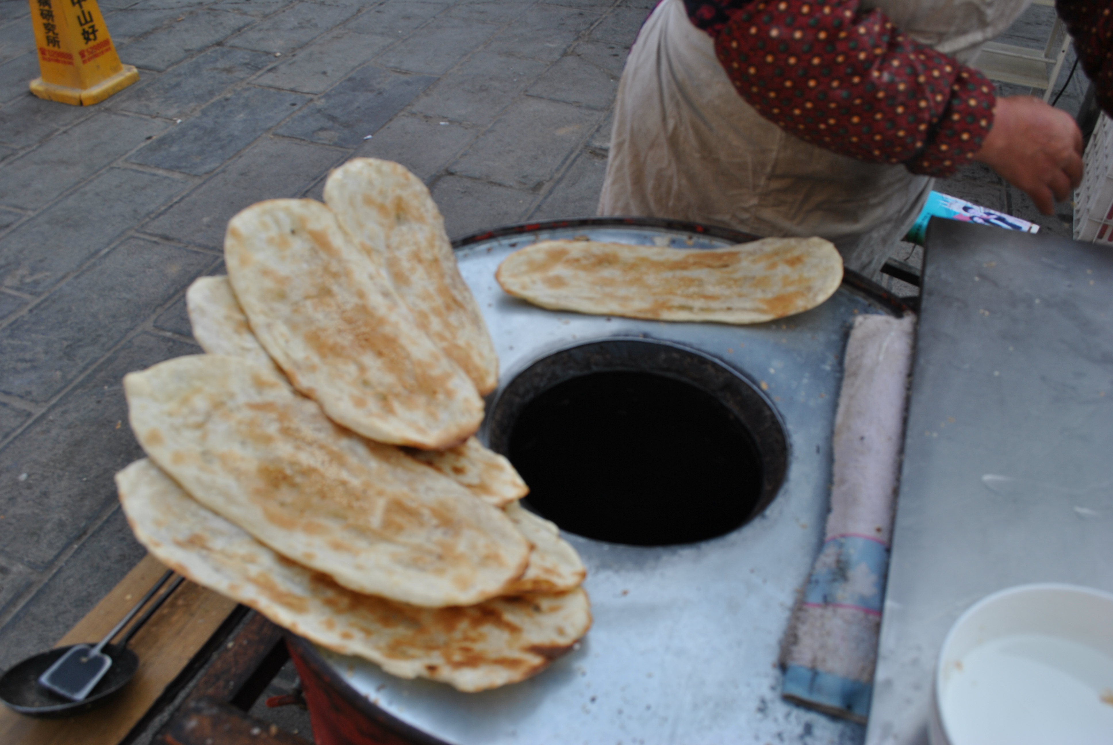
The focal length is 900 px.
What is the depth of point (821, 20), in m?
0.65
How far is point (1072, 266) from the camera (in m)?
0.81
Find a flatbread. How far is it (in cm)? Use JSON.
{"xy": [343, 610], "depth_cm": 57.4}
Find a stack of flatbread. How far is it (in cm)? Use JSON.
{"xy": [348, 444], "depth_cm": 63.2}
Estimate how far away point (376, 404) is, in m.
0.64
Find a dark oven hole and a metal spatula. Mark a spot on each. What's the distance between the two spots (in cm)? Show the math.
Dark oven hole: pixel (640, 442), depth: about 93.2 cm
Metal spatula: pixel (90, 658), depth: about 75.7 cm
Offset in the image plane: about 50.5 cm
Depth offset = 93.2 - 75.7 = 17.5 cm
Straight-line distance = sqrt(offset in the image plane^2 + depth offset^2) = sqrt(50.5^2 + 17.5^2) = 53.4 cm
